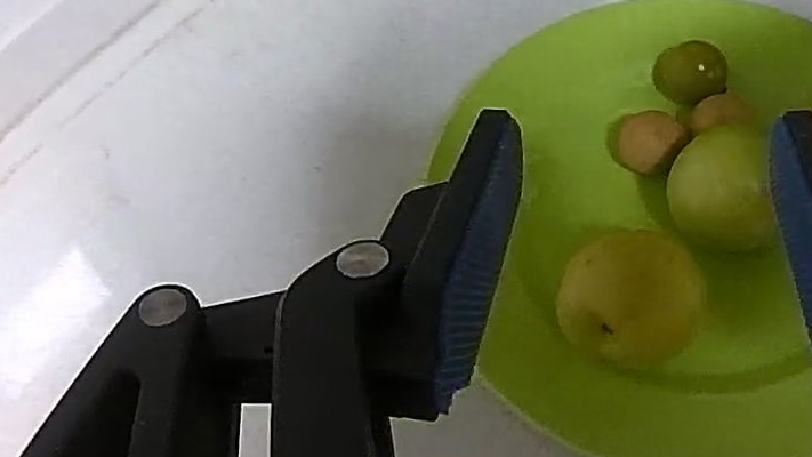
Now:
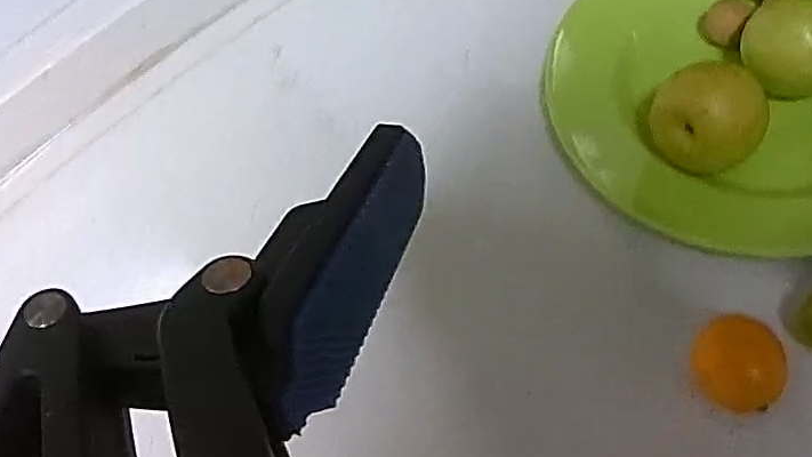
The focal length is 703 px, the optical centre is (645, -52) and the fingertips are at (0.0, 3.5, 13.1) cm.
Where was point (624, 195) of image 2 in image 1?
[542, 410]
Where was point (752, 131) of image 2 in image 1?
[685, 325]
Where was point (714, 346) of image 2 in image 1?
out of view
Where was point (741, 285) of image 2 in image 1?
out of view
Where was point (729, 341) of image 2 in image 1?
out of view
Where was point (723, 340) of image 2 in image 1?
out of view
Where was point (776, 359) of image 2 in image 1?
out of view
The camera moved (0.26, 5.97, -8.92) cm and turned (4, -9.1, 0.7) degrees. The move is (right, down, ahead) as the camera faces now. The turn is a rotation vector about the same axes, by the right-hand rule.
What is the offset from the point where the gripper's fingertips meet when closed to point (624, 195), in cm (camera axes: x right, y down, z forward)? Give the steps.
Same point in image 1: (542, 410)
Lens distortion: too large to triangulate
Estimated depth ≈ 27.3 cm
Right of the camera ≈ -0.9 cm
Down from the camera ≈ 10.0 cm
From the fingertips = (right, down, depth) - fingertips = (-0.9, 10.0, 27.3) - (0.0, 3.5, 13.1) = (-0.9, 6.5, 14.2) cm
Between the fingers? no
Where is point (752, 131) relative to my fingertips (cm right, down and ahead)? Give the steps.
Same point in image 1: (685, 325)
Lens distortion: too large to triangulate
Estimated depth ≈ 27.9 cm
Right of the camera ≈ 4.4 cm
Down from the camera ≈ 7.5 cm
From the fingertips = (right, down, depth) - fingertips = (4.4, 7.5, 27.9) - (0.0, 3.5, 13.1) = (4.4, 4.0, 14.8) cm
Between the fingers? no
